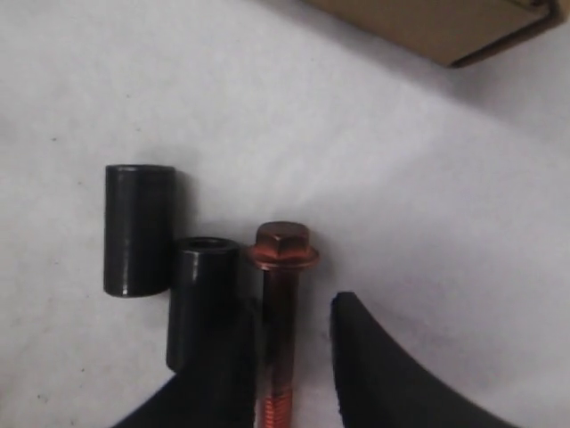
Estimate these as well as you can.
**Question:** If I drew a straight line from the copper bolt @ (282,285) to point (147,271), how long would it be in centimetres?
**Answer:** Roughly 3.5 cm.

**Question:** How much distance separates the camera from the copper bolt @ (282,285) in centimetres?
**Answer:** Roughly 11.7 cm.

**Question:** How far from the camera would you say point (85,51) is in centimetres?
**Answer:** Roughly 12.4 cm.

